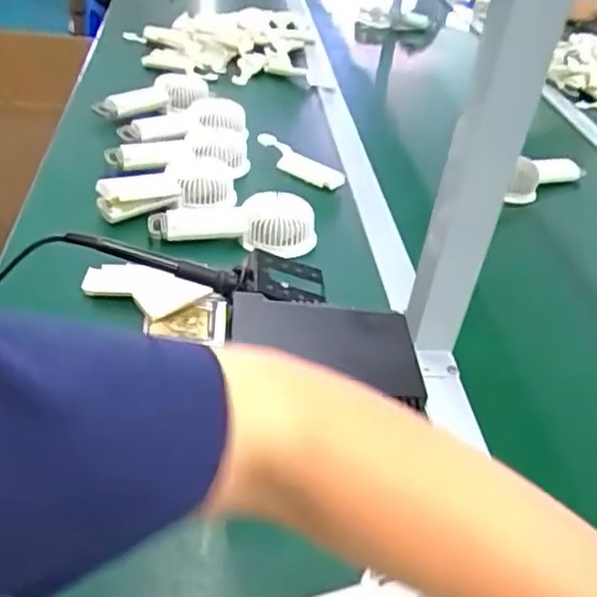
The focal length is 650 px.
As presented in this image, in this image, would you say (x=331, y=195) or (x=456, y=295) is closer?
(x=456, y=295)

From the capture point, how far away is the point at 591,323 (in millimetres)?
756

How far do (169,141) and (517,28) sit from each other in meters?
0.45

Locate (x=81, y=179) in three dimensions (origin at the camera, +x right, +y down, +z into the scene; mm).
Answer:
(-319, -173, 968)

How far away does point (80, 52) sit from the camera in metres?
1.33

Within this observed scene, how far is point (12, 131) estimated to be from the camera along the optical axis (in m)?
1.04

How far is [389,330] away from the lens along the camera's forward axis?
1.604 feet

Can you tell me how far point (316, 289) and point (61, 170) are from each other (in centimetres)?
60.4

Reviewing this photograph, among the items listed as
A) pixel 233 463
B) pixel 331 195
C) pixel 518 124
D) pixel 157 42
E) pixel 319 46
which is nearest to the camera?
pixel 233 463

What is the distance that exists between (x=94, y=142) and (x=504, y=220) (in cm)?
56.7

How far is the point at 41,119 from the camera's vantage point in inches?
39.60

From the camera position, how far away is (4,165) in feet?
3.47

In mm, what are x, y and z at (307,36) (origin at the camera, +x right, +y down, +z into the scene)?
(18, -521, 1354)

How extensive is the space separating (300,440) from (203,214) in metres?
0.50

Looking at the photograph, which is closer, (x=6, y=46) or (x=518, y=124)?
(x=518, y=124)

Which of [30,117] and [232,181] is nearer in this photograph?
[232,181]

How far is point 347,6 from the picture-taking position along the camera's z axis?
71.69 inches

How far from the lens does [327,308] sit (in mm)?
502

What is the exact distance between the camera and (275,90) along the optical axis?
1145mm

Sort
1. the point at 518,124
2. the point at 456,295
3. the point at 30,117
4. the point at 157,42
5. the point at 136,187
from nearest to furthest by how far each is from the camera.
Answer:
the point at 518,124, the point at 456,295, the point at 136,187, the point at 30,117, the point at 157,42

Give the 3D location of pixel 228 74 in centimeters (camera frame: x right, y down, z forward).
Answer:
(-11.8, -37.2, 112.0)

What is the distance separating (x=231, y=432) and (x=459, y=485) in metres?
0.10

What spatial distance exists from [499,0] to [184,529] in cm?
44.3
